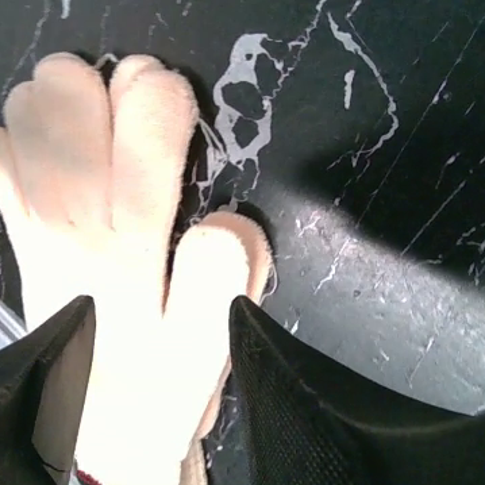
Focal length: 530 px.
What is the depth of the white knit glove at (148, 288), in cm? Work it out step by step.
True size ≈ 16.3 cm
Opposite edges: (70, 56), (199, 437)
Apparent size = √((199 − 70)² + (437 − 56)²) = 402 px
Depth = focal length × true size / apparent size = 530 × 16.3 / 402 = 21.5 cm
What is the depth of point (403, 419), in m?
0.07
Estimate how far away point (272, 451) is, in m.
0.09
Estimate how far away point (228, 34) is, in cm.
17.2
